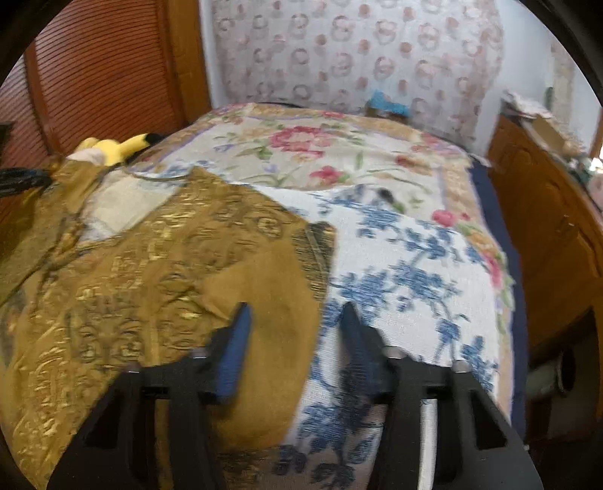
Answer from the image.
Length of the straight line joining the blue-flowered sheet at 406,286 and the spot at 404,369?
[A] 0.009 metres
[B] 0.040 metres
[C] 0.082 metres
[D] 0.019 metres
[C]
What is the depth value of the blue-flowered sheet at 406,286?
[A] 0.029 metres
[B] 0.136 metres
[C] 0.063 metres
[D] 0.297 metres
[B]
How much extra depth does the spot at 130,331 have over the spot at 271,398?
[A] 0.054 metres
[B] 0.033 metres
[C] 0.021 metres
[C]
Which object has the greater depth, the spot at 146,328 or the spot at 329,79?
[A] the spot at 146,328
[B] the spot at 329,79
[B]
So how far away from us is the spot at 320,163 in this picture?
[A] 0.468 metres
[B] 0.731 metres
[B]
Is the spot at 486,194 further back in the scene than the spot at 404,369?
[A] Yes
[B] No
[A]
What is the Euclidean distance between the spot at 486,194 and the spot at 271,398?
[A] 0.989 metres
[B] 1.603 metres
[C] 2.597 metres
[A]
